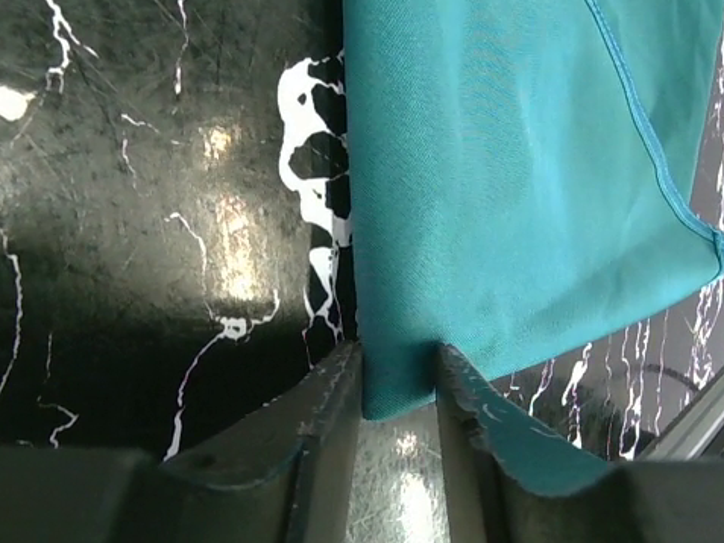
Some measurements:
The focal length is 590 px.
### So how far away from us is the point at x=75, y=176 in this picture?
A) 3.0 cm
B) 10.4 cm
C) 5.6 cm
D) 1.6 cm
B

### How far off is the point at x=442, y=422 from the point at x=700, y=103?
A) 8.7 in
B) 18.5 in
A

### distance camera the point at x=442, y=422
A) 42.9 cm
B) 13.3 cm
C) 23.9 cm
B

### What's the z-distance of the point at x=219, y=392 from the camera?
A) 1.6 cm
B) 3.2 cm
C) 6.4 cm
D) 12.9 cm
D

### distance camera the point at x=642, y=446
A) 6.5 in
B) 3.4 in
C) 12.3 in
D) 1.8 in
C

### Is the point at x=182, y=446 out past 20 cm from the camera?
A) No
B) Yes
A

